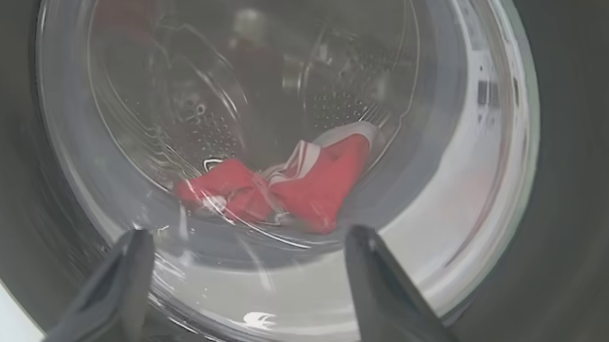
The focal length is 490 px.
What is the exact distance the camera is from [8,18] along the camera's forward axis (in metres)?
0.317

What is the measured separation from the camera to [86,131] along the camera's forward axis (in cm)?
38.2

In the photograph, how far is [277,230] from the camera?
46.6 cm

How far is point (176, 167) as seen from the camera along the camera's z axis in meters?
0.460

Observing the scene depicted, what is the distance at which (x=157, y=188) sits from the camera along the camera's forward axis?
45.4 cm

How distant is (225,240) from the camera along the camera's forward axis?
1.456ft

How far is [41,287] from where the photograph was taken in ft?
1.219

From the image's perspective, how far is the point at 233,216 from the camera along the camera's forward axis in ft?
1.557

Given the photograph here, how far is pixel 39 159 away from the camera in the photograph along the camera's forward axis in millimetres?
359
